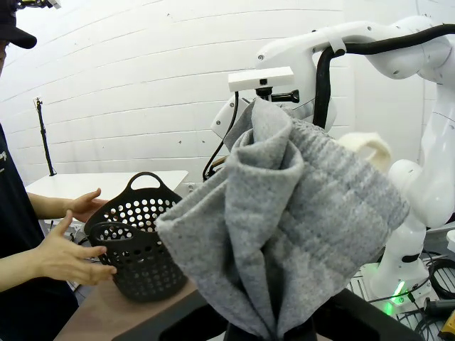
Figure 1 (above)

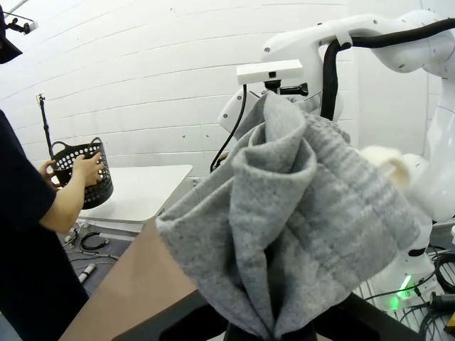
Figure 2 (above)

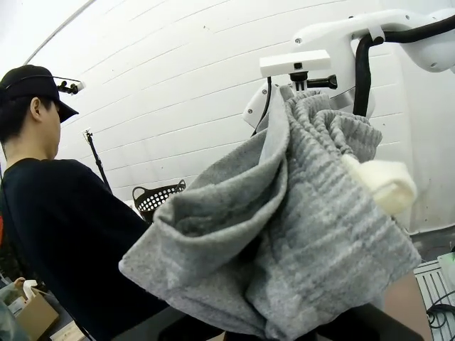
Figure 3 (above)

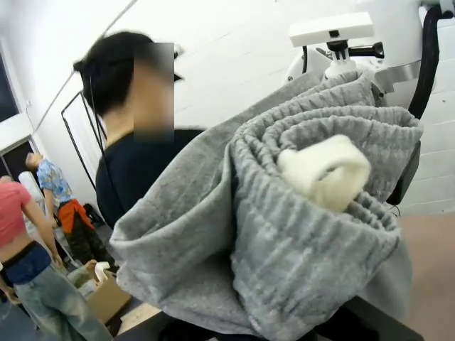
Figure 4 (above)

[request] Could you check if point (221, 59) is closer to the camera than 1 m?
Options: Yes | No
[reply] No
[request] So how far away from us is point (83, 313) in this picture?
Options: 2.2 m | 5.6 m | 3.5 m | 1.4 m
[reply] 1.4 m
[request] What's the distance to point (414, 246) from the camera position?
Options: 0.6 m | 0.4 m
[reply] 0.6 m
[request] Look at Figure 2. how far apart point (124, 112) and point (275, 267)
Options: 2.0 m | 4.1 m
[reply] 2.0 m
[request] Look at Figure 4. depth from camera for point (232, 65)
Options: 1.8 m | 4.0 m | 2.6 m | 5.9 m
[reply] 1.8 m
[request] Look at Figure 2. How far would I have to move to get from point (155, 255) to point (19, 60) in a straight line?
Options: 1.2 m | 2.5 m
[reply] 2.5 m
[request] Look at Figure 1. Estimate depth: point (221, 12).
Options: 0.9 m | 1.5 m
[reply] 1.5 m
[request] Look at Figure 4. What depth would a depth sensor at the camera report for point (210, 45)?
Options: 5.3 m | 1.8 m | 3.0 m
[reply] 1.8 m
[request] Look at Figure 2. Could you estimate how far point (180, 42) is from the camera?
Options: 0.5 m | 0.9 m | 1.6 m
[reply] 1.6 m
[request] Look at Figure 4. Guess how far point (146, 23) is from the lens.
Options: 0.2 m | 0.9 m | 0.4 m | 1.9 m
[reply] 1.9 m
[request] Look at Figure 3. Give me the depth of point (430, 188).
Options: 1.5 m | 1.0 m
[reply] 1.5 m
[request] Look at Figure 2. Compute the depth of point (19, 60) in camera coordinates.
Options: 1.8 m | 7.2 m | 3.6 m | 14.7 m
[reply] 1.8 m
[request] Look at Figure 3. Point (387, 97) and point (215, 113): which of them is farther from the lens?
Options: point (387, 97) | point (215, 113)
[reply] point (215, 113)
